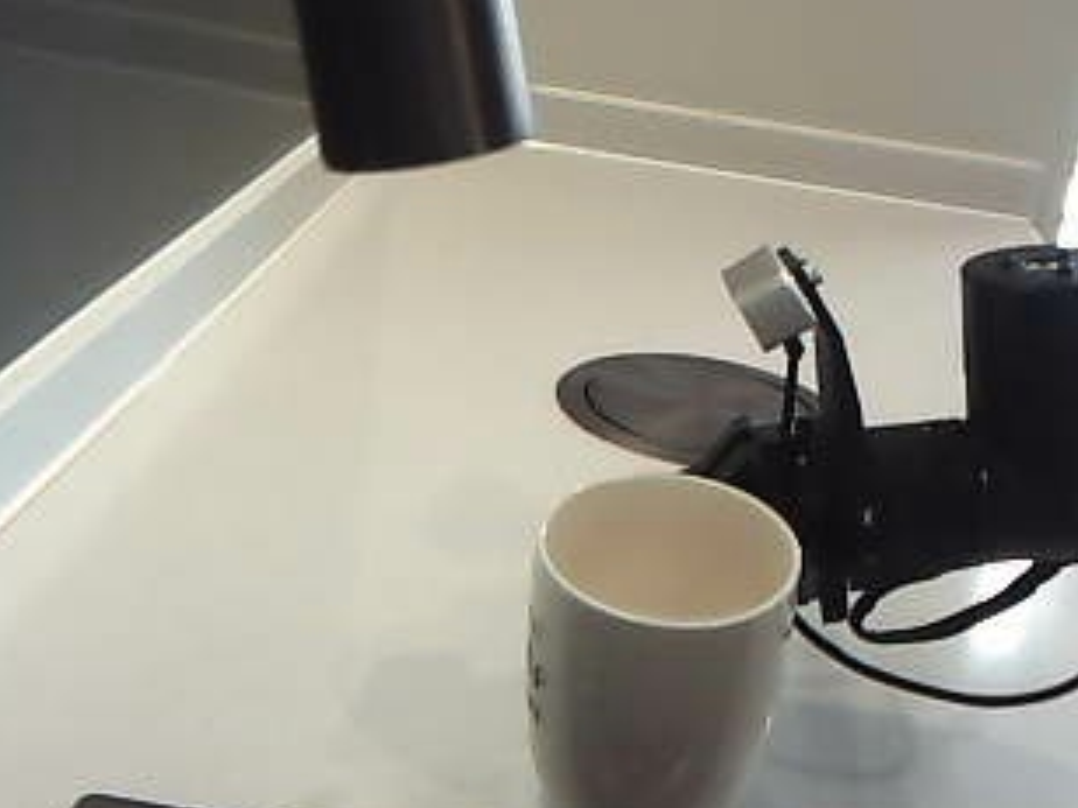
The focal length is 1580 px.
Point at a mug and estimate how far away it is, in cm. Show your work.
Pixel: (659, 568)
Edge pixels: (531, 630), (779, 680)
Apparent size = sqrt((779 - 531)**2 + (680 - 630)**2) = 253 px
True size ~ 7.9 cm
Depth = focal length * true size / apparent size = 1580 * 7.9 / 253 = 49.3 cm
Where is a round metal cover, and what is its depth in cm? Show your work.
Pixel: (659, 407)
Edge pixels: (565, 409), (778, 409)
Apparent size = 778 - 565 = 213 px
True size ~ 12.4 cm
Depth = focal length * true size / apparent size = 1580 * 12.4 / 213 = 92.0 cm
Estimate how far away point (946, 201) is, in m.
1.386
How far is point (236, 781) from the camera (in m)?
0.535
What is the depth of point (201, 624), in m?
0.622
